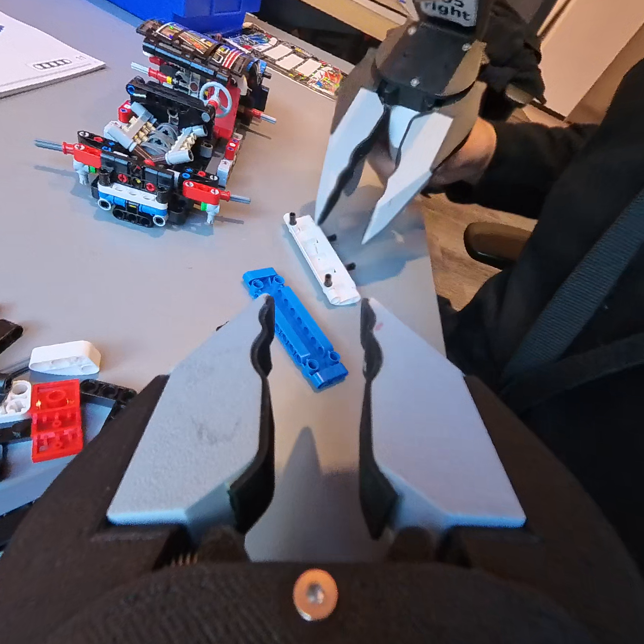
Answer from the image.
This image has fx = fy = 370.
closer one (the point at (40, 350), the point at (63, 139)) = point at (40, 350)
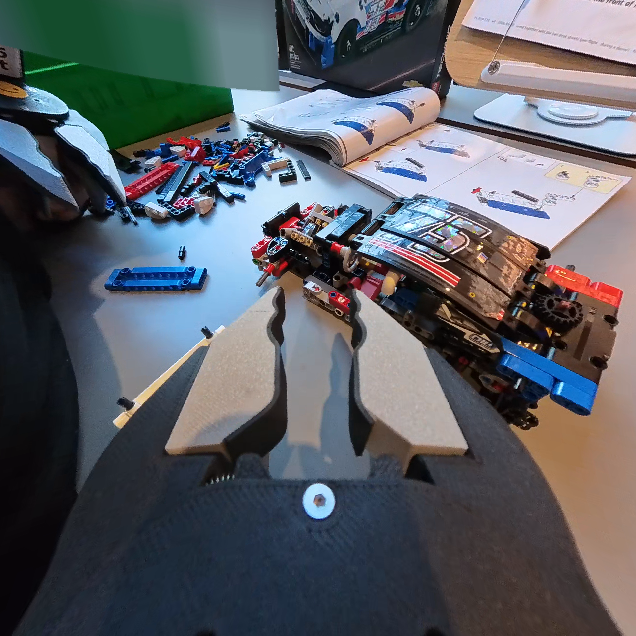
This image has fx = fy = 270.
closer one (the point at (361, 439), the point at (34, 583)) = point at (361, 439)
